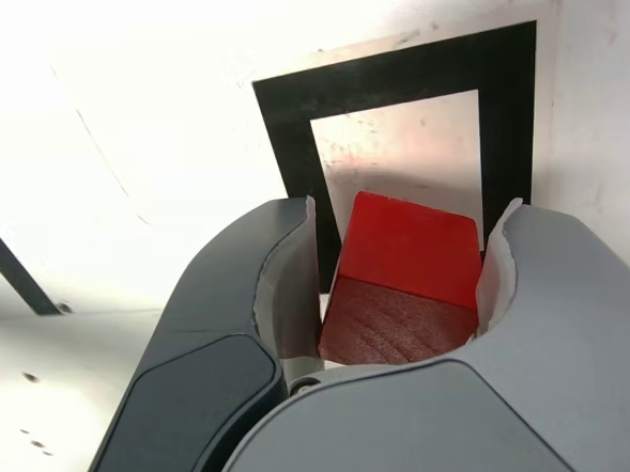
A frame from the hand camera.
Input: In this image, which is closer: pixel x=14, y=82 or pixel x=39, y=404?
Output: Pixel x=14, y=82 is in front.
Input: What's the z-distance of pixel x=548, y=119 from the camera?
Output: Its depth is about 5.7 inches.
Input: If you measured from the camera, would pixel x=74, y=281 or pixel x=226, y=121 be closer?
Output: Pixel x=226, y=121 sits closer.
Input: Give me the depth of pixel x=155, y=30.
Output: 6.0 inches.
